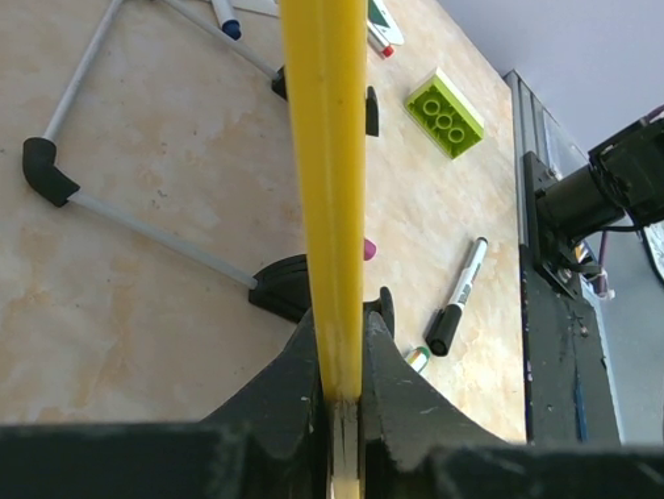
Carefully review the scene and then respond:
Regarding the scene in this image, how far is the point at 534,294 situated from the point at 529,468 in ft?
1.510

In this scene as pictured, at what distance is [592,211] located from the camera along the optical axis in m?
0.522

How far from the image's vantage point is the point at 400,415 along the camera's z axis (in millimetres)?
87

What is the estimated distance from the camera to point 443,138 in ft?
1.590

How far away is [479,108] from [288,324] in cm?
43.9

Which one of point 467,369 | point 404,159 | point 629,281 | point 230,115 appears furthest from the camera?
point 629,281

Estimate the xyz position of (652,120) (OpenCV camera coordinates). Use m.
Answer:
(0.270, -0.109, 0.471)

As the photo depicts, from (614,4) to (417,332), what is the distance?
0.622 meters

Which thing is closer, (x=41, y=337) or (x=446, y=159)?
(x=41, y=337)

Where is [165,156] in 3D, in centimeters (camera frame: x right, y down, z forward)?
(-7.4, -4.1, 25.4)

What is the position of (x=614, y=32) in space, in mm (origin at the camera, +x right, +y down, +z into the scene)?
(376, -288, 743)

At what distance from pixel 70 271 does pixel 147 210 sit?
0.151 ft

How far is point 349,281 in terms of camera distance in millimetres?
73

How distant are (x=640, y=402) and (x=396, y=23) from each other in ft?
1.404

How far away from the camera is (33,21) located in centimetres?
23.7

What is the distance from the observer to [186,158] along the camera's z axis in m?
0.261

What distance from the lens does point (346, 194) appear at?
61mm

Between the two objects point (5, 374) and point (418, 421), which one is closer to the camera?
point (418, 421)

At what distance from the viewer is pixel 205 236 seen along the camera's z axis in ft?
0.813

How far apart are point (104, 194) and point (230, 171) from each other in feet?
0.234

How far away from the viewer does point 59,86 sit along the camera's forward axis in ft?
0.759

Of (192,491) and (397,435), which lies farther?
(397,435)

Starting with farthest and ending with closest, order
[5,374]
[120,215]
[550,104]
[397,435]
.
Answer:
[550,104] → [120,215] → [5,374] → [397,435]
